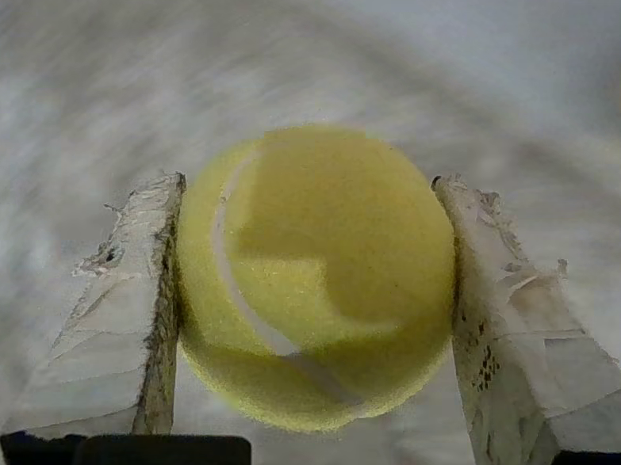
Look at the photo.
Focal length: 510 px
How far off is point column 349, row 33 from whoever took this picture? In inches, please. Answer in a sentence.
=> Looking through the camera, point column 349, row 33 is about 9.5 inches away.
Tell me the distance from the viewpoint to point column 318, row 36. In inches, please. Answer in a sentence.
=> In this image, the depth of point column 318, row 36 is roughly 9.6 inches.
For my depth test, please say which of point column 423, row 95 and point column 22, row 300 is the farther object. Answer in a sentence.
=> In terms of distance to the camera, between point column 423, row 95 and point column 22, row 300 the larger belongs to point column 22, row 300.
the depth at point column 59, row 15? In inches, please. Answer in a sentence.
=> The z-distance from the camera to point column 59, row 15 is 10.1 inches.
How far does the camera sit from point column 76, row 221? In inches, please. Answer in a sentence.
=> Point column 76, row 221 is at a depth of 12.6 inches.
